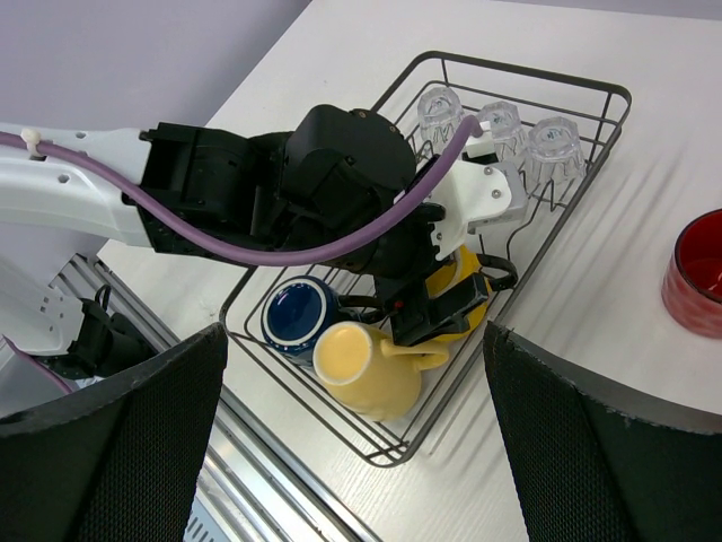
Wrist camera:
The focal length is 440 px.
estimated 3D distance, the pale cream mug at [367, 367] to the dark blue mug at [296, 317]: 10 cm
the point at [213, 382] / the point at [501, 38] distance: 68 cm
the dark blue mug at [296, 317] depth estimate: 43 cm
less depth (the pale cream mug at [367, 367] vs the point at [197, 105]): the pale cream mug at [367, 367]
